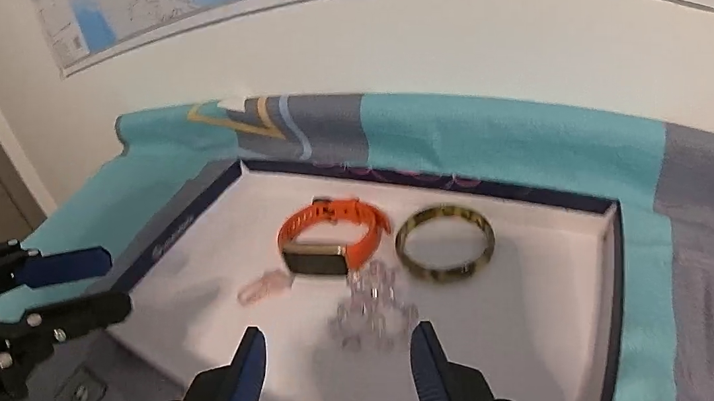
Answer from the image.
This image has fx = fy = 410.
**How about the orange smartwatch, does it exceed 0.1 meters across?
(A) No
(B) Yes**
(A) No

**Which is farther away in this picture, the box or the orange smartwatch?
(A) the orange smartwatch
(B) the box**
(A) the orange smartwatch

